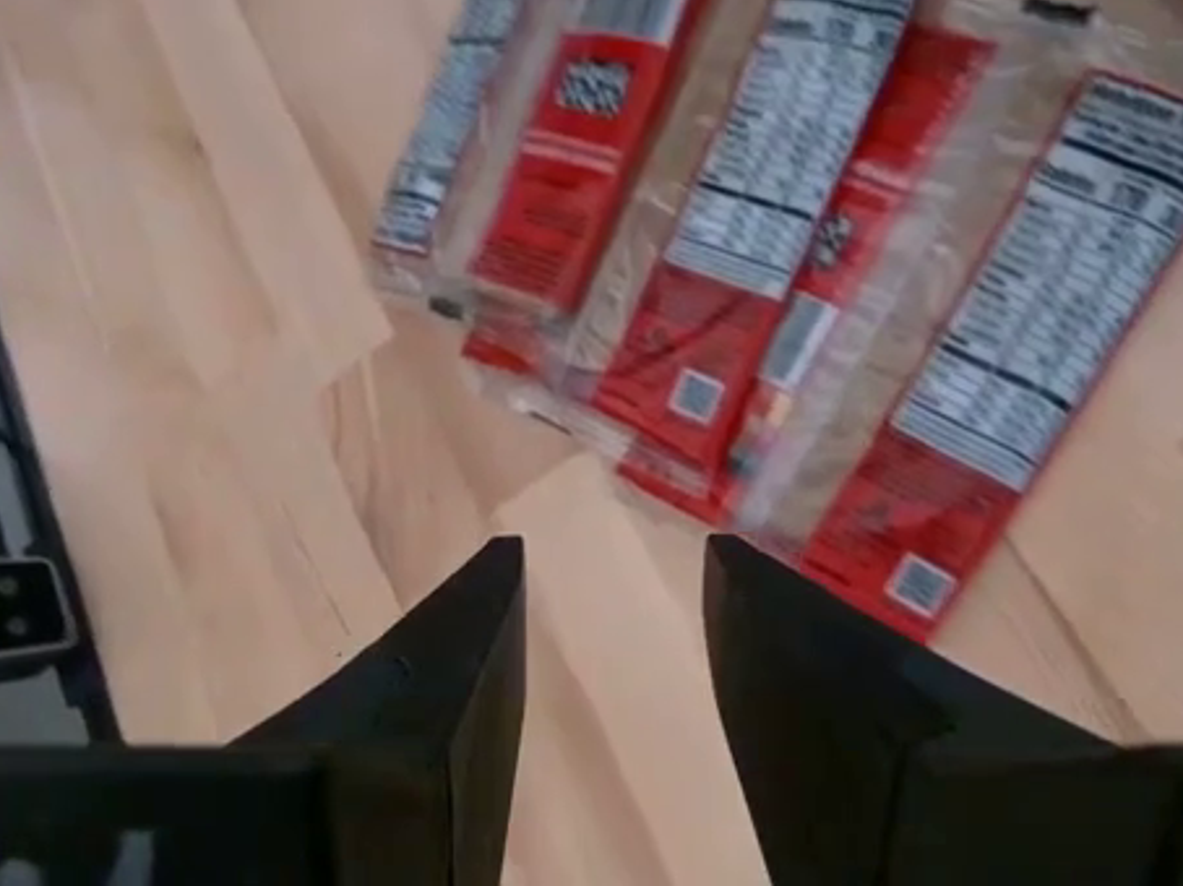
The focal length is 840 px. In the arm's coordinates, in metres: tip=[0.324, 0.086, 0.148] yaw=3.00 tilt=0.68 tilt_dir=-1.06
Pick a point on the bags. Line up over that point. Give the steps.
Bags: pixel (811, 209)
Spot straight below the gripper: (809, 563)
Gap right in the picture ≈ 0.009 m
Gap up in the picture ≈ 0.097 m
Picture right, in the arm's axes = (cos(yaw), sin(yaw)) = (cos(3.00), sin(3.00)) = (-0.990, 0.141)
Picture up, in the arm's axes = (-sin(yaw), cos(yaw)) = (-0.141, -0.990)
Move = gap right * picture right + gap up * picture up = 0.009 * (-0.990, 0.141) + 0.097 * (-0.141, -0.990) = (-0.023, -0.095) m
Target = tip + move = (0.324, 0.086) + (-0.023, -0.095) = (0.301, -0.009) m
Length of the move = sqrt((-0.023)^2 + (-0.095)^2) = 0.098 m
Lined up to begin with (within 0.02 m)? 0.098 >= 0.02, so no
